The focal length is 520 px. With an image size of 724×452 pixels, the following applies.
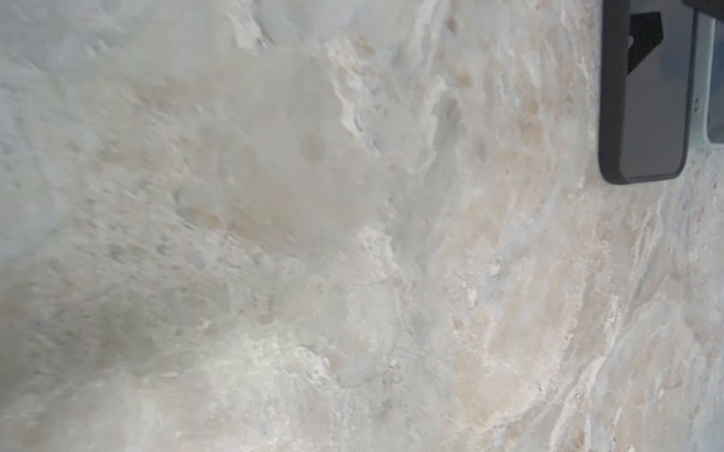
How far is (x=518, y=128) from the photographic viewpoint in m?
0.21

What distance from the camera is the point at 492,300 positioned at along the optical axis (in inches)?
8.16

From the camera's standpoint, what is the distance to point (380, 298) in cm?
16.9

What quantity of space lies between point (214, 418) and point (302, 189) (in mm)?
64

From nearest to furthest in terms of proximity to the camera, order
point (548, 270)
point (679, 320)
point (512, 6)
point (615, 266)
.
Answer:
point (512, 6), point (548, 270), point (615, 266), point (679, 320)

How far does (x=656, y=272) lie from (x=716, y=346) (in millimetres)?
118

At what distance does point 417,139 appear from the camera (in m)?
0.18

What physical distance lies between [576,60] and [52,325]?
0.22 m

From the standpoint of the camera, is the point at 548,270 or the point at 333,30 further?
the point at 548,270

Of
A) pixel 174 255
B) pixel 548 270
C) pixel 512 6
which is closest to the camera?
pixel 174 255

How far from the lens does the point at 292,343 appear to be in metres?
0.15

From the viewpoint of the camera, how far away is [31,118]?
0.352 ft

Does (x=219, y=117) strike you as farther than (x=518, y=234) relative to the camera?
No

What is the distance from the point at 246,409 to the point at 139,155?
6.8 centimetres

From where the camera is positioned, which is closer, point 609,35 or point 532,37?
point 532,37

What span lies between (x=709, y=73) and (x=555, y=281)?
0.16 m

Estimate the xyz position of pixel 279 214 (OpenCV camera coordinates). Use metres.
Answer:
(-0.023, -0.002, 0.145)

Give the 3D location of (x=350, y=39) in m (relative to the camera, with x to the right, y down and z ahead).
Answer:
(-0.004, -0.050, 0.161)

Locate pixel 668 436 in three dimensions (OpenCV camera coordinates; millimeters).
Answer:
(193, 126, 325)

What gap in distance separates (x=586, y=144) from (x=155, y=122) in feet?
0.64

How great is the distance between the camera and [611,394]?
0.27 metres

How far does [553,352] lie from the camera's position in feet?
0.78

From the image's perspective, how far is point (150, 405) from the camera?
0.396 ft
